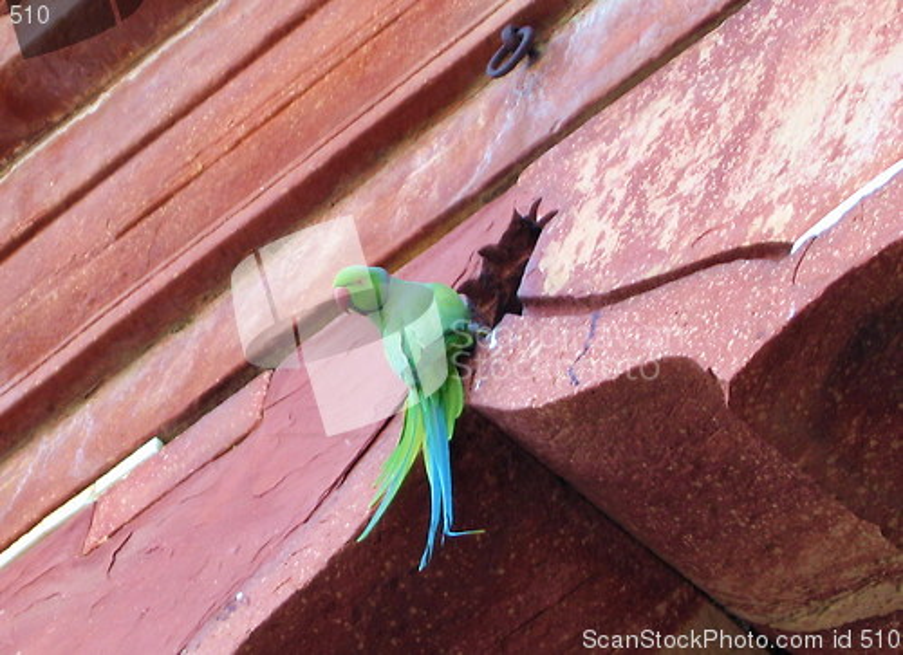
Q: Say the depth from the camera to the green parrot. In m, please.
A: Approx. 2.55 m.
